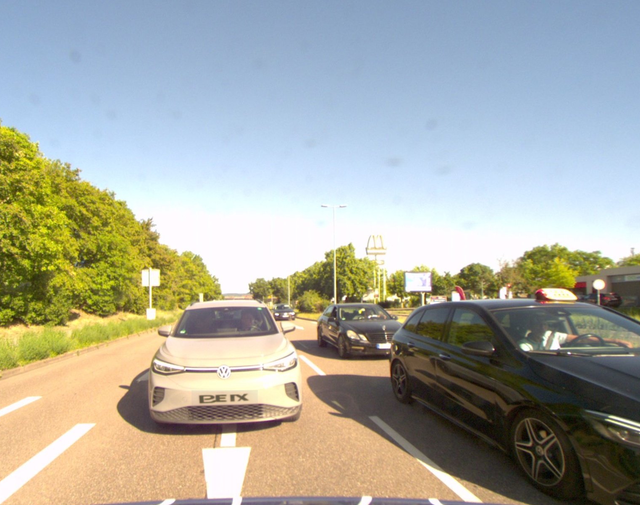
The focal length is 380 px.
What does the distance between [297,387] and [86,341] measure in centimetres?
1136

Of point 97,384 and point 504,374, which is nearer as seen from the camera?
point 504,374

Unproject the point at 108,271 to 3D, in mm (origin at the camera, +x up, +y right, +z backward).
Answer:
(-1262, -15838, -25999)

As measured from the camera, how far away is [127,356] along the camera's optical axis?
11615mm

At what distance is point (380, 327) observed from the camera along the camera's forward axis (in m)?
10.6

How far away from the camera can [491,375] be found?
3.75 m

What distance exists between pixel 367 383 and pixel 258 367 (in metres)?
4.13

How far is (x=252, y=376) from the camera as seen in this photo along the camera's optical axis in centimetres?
402

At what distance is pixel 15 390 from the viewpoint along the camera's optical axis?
6598 millimetres

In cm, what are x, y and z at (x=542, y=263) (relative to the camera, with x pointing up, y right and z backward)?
(-251, 3557, -7391)

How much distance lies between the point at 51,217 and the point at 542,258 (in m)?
75.6

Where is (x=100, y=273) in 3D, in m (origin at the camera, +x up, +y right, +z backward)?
(-1.34, -16.17, -25.44)

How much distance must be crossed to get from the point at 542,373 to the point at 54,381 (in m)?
9.03

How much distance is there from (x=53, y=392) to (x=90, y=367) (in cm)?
318

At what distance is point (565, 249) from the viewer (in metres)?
72.9

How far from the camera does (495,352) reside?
15.7 ft

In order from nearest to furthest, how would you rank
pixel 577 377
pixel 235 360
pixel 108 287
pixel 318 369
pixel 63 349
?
pixel 577 377 → pixel 235 360 → pixel 318 369 → pixel 63 349 → pixel 108 287

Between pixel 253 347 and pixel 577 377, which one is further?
pixel 253 347

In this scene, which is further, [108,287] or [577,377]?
[108,287]

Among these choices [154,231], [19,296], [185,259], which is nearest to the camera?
[19,296]

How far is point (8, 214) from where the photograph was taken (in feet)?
38.7

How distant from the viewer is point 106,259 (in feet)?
86.9

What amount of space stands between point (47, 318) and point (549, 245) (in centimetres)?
8145
